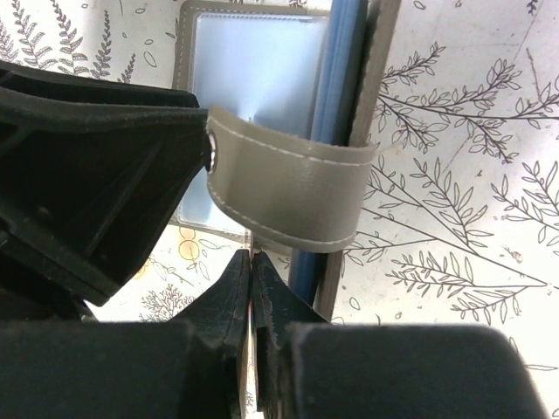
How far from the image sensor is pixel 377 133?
153 millimetres

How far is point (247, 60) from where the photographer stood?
166 mm

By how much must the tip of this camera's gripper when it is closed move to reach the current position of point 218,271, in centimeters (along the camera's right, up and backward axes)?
(-2.0, -1.2, -4.2)

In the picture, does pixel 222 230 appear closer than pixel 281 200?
No

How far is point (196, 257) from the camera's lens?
0.194 metres

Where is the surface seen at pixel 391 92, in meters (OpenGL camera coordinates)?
(0.043, 0.045, -0.149)

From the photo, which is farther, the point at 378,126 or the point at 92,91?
the point at 378,126

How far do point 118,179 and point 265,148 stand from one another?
5.1 cm

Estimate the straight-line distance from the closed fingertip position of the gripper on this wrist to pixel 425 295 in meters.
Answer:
0.072

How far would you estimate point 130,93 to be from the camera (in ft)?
0.452

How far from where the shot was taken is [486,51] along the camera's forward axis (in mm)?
136

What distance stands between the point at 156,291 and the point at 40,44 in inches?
6.19

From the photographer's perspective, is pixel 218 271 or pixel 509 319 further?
pixel 218 271

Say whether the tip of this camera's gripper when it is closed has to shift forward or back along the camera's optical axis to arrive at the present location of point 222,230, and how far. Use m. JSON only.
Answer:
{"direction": "forward", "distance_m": 0.036}

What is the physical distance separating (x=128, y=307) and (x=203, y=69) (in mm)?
141

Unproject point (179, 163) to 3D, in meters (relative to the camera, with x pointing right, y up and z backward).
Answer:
(-0.038, 0.018, -0.142)

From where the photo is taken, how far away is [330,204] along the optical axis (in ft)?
0.369

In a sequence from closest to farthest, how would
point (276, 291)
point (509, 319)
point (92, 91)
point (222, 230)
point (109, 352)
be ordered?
1. point (109, 352)
2. point (276, 291)
3. point (92, 91)
4. point (509, 319)
5. point (222, 230)

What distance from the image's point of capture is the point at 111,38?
7.46 inches

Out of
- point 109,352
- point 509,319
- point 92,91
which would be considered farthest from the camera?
point 509,319

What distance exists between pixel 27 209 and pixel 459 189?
144mm

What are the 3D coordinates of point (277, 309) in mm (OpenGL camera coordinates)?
(-1, -23, -87)

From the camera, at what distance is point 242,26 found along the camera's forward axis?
164 mm

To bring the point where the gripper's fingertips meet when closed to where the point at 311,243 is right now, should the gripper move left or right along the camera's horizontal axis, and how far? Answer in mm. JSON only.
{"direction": "right", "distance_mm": 20}

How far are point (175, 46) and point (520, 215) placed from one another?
162 millimetres

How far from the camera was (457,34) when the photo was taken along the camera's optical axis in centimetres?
13.8

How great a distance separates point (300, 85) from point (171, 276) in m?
0.119
